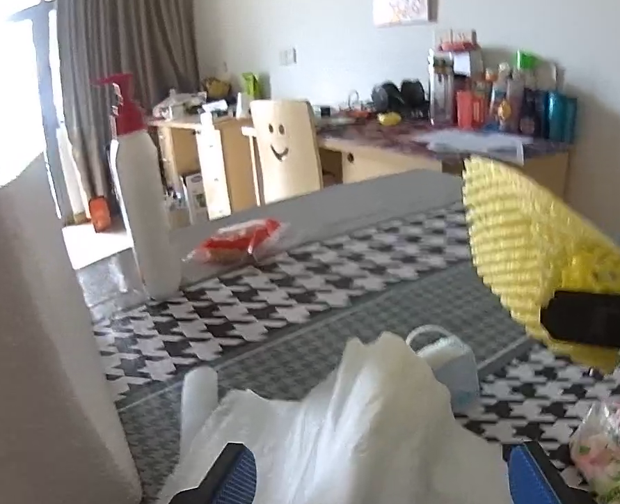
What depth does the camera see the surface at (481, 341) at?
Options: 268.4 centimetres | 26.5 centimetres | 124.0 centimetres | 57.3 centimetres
26.5 centimetres
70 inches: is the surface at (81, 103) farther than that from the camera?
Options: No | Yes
Yes
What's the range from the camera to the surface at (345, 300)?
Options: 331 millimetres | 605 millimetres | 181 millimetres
331 millimetres
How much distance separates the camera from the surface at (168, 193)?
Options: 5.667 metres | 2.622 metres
2.622 metres
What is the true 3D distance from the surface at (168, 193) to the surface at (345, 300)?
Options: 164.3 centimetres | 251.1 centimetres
251.1 centimetres
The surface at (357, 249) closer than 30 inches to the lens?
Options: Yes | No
Yes
